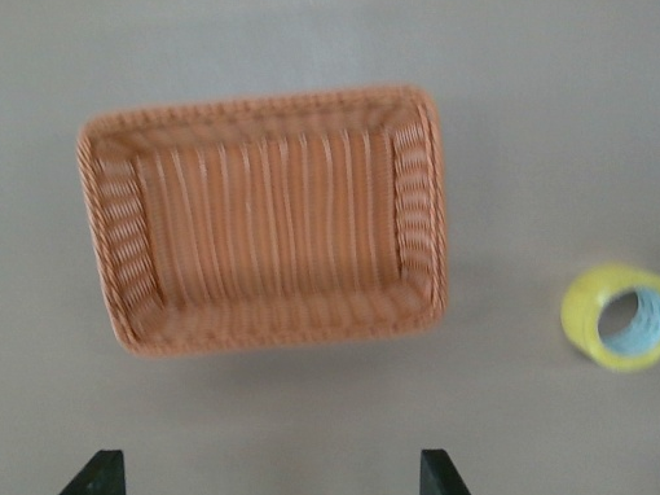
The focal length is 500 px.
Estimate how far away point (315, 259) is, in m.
0.551
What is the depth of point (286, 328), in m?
0.517
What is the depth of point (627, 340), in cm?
57.7
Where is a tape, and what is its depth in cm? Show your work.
Pixel: (593, 297)
Edge pixels: (598, 363), (643, 271)
Apparent size = √((643 - 598)² + (363 - 271)²) = 102 px
True size ≈ 11.1 cm
Distance = focal length × true size / apparent size = 500 × 11.1 / 102 = 54.4 cm
